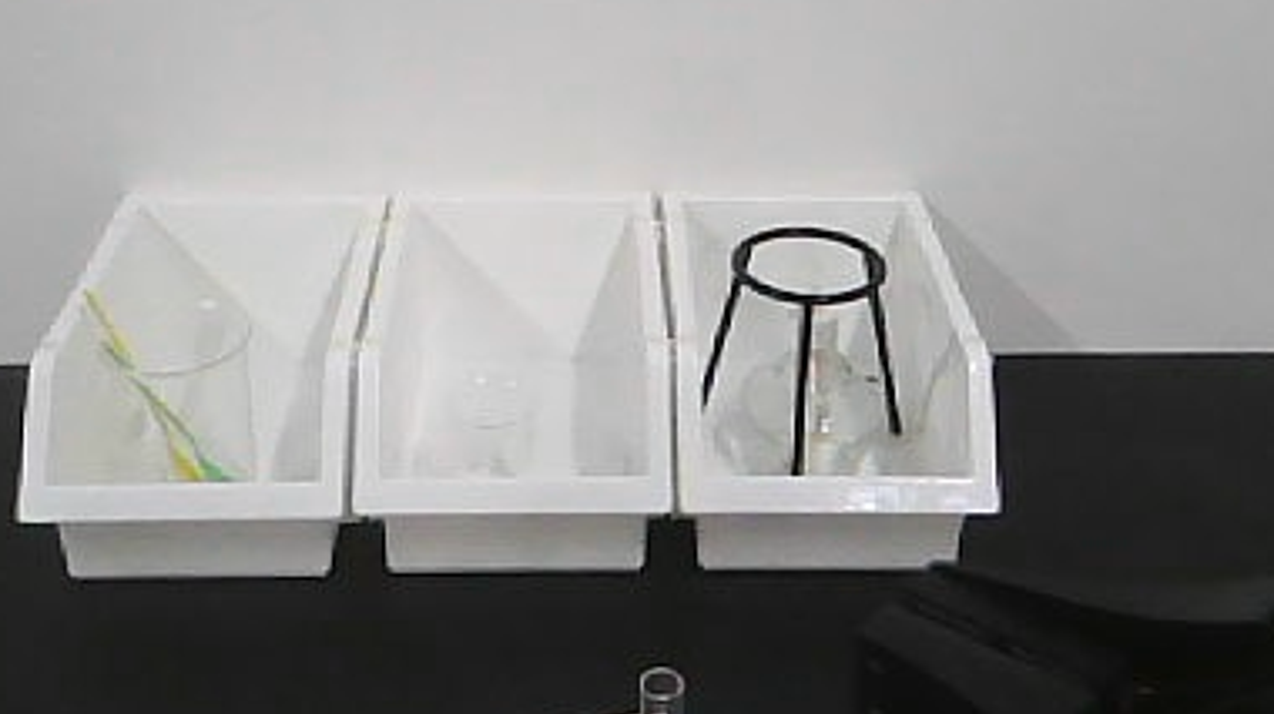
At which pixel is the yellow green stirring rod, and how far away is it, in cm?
(189, 450), 90.3 cm
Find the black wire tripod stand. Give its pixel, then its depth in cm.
(745, 279), 98.0 cm
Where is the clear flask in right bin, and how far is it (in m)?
(756, 420), 0.941 m
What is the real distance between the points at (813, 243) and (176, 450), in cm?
38.3
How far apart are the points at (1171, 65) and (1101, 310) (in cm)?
15.9
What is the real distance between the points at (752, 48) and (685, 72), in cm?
4.1
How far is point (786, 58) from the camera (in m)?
0.947
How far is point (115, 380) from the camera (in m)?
0.860
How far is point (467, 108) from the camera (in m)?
0.957
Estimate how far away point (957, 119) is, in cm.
96.0
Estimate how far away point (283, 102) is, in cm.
95.3
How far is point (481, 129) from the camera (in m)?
0.961
